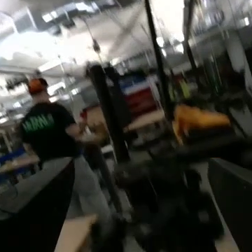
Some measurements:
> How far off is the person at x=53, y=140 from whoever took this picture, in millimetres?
1819 mm
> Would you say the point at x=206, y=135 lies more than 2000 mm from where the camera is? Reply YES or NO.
NO
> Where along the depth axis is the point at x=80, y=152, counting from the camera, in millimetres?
1959 mm
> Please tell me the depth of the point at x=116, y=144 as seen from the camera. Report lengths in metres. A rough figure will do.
0.87 m
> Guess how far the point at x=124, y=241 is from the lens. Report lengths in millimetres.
312 mm
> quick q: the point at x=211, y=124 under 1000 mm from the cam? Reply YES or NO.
YES
